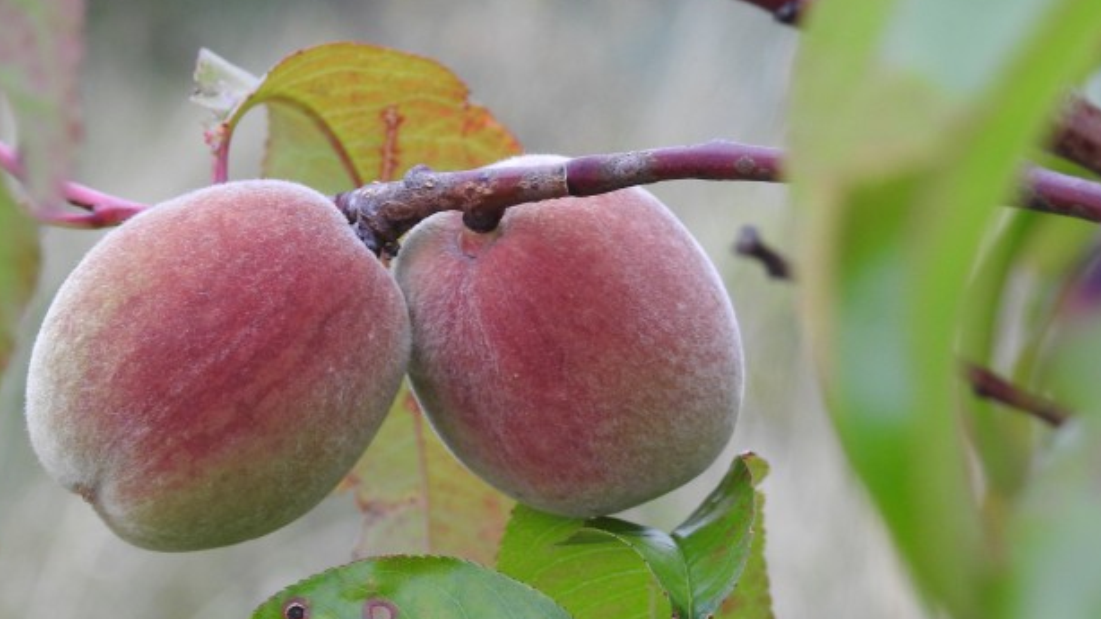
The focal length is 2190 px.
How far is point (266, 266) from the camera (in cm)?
31.1
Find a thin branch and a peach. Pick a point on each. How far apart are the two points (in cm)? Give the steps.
Thin branch: pixel (624, 173), depth ~ 28.0 cm
Peach: pixel (217, 366), depth ~ 30.4 cm
Offset across the image ~ 6.0 cm
Depth offset = 30.4 - 28.0 = 2.4 cm
Total distance = sqrt(offset across the image**2 + depth offset**2) = sqrt(6.0**2 + 2.4**2) = 6.5 cm
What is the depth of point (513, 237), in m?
0.325
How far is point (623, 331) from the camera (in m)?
0.317
